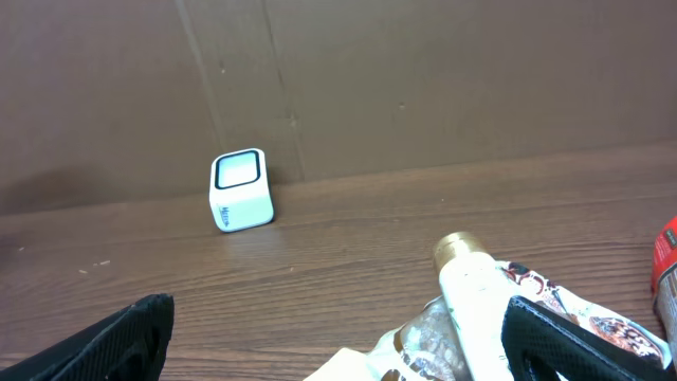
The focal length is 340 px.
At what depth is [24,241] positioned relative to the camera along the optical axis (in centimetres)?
63.2

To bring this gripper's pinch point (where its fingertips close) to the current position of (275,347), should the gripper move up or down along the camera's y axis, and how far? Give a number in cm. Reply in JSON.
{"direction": "down", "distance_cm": 11.3}

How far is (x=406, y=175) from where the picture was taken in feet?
1.99

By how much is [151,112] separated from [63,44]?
0.597 ft

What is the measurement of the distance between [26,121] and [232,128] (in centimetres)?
44.0

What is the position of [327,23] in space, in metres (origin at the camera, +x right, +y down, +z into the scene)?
(-0.013, -0.256, 0.530)

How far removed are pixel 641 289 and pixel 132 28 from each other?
76.3 cm

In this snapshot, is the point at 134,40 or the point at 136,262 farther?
the point at 134,40

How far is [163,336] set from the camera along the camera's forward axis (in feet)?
0.30

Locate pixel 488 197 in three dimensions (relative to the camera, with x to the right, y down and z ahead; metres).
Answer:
(0.220, 0.012, 0.492)

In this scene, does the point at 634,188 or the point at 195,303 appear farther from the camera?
the point at 634,188

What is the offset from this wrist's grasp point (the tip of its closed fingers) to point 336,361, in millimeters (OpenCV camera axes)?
(1, 101, 174)

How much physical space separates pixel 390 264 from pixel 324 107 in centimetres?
31.1

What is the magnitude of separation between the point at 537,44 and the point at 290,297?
1.644ft

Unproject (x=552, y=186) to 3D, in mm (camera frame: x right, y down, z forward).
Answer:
(309, -3, 485)

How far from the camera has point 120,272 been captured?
0.48 meters

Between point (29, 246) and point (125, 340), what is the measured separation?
74.4 centimetres

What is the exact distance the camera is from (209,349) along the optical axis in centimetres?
32.9

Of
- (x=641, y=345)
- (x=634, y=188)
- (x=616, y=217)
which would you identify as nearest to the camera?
(x=641, y=345)

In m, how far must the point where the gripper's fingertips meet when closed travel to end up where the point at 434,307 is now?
0.23

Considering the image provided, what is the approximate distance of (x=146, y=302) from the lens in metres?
0.09

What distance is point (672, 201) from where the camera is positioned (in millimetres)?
409

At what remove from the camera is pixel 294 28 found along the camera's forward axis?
0.54 metres

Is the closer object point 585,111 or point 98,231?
point 585,111

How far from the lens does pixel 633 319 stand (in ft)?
0.92

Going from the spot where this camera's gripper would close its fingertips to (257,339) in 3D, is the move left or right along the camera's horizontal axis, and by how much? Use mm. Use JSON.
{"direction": "left", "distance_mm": 75}

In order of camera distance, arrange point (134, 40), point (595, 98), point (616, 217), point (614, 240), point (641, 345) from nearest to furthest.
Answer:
point (641, 345) < point (614, 240) < point (616, 217) < point (595, 98) < point (134, 40)
